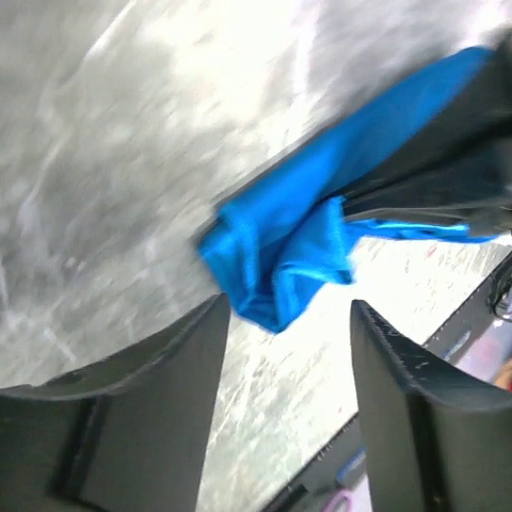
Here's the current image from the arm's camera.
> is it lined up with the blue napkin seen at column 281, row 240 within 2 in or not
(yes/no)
Yes
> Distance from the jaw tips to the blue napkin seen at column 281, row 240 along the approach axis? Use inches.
~2.5 in
